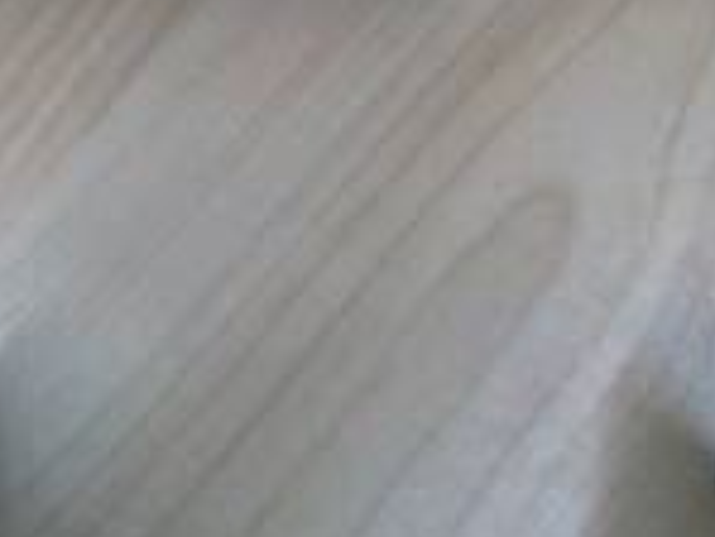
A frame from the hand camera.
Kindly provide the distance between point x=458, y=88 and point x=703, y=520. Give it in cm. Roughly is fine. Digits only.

5

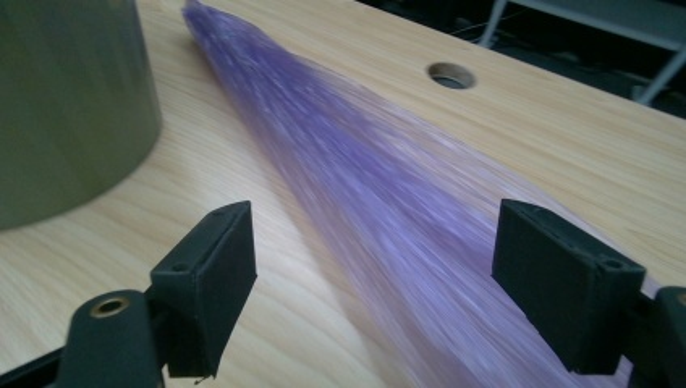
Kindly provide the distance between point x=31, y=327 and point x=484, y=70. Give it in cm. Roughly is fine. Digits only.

40

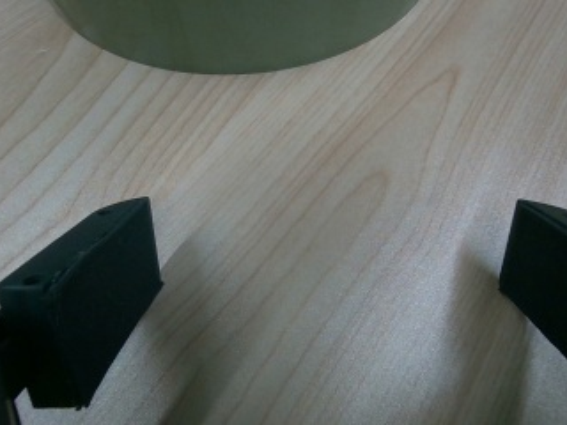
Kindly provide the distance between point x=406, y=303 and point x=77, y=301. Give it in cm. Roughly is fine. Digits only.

7

